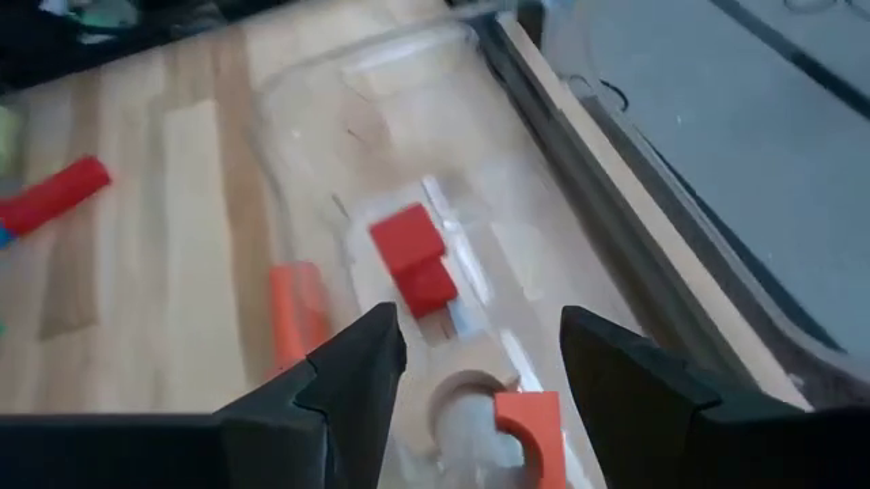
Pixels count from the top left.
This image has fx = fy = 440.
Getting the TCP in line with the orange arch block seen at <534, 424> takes 27 millimetres to the right and 75 millimetres down.
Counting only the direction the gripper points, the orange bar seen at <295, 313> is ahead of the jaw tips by 117 millimetres.
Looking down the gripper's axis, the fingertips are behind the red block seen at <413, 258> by 96 millimetres.
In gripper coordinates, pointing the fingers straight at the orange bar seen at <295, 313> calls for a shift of 91 millimetres to the left and 62 millimetres down.
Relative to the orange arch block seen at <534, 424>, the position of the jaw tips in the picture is higher.
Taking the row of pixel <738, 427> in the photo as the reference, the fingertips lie above it.
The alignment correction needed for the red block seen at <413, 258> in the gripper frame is 24 millimetres to the left and 22 millimetres down.
